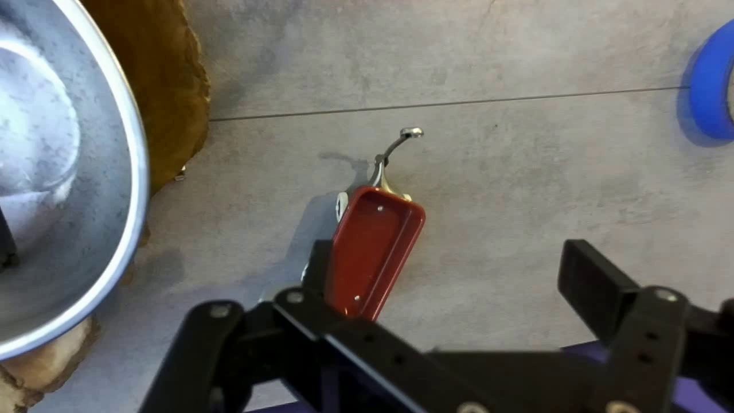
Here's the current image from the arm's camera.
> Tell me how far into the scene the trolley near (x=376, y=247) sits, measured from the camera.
28.1 centimeters
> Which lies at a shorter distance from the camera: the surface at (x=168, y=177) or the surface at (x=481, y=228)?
The surface at (x=168, y=177)
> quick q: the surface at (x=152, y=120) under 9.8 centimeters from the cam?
No
